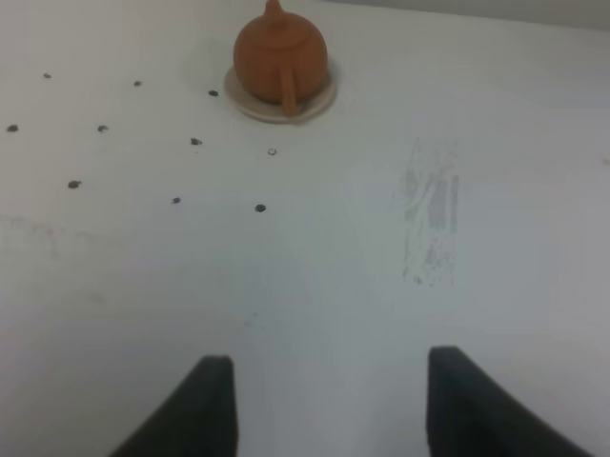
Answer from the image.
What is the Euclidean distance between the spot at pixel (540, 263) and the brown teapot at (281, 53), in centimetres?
27.5 cm
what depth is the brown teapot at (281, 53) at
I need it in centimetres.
50.6 cm
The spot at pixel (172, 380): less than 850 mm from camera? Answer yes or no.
Yes
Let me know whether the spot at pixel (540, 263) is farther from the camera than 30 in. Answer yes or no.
No
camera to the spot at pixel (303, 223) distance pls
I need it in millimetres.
467 mm
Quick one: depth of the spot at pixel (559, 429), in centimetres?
10.0 cm
